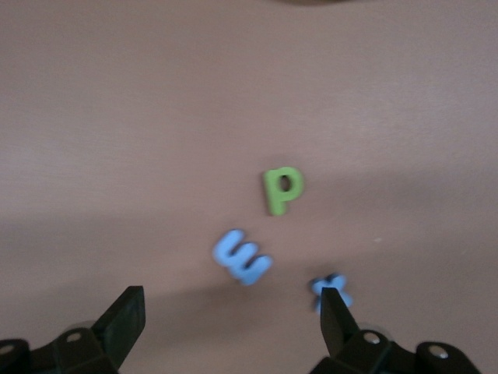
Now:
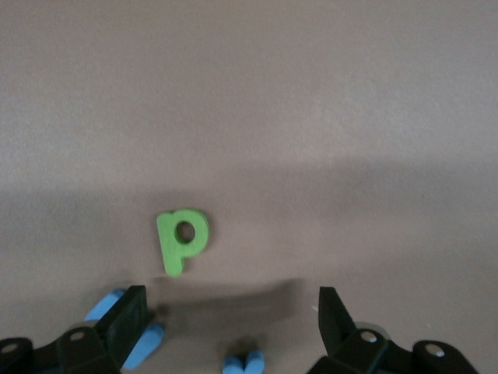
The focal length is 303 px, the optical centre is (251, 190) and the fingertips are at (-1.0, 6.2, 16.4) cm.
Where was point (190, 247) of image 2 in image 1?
[288, 195]
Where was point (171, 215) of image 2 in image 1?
[275, 171]
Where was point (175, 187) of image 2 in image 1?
[275, 152]
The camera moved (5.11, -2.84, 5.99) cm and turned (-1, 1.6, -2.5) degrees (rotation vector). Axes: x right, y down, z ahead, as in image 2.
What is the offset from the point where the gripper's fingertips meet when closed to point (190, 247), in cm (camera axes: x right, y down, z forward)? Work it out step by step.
In image 1: (288, 195)
Lens distortion: small
Corrected for the turn = (288, 195) rotated by (1, -1.6, 2.5) degrees = (279, 191)
Shift in x = 279 - 190 = 89 px
Pixels from centre = 279 - 251 = 28 px
Depth = (focal length × move right - pixels from centre × move ahead) / shift = (303 × 5.11 - 28 × 5.99) / 89 = (1548.33 - 167.72) / 89 = 1380.61 / 89 = 15.5 cm
Right of the camera = (x - centre x) × depth / focal length = (190 - 251) × 15.5 / 303 = -3.1 cm
Down from the camera = (y - centre y) × depth / focal length = (247 - 190) × 15.5 / 303 = 2.9 cm
From the fingertips = (right, down, depth) - fingertips = (-3.1, 2.9, 15.5) - (-1.0, 6.2, 16.4) = (-2.1, -3.3, -0.9) cm
Between the fingers? no
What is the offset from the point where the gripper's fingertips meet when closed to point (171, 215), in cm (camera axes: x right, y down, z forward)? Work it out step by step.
In image 1: (275, 171)
Lens distortion: small
Corrected for the turn = (275, 171) rotated by (1, -1.6, 2.5) degrees = (267, 167)
Shift in x = 267 - 171 = 96 px
Pixels from centre = 267 - 251 = 16 px
Depth = (focal length × move right - pixels from centre × move ahead) / shift = (303 × 5.11 - 16 × 5.99) / 96 = (1548.33 - 95.84) / 96 = 1452.49 / 96 = 15.1 cm
Right of the camera = (x - centre x) × depth / focal length = (171 - 251) × 15.1 / 303 = -4.0 cm
Down from the camera = (y - centre y) × depth / focal length = (215 - 190) × 15.1 / 303 = 1.2 cm
From the fingertips = (right, down, depth) - fingertips = (-4.0, 1.2, 15.1) - (-1.0, 6.2, 16.4) = (-3.0, -5.0, -1.3) cm
Between the fingers? no
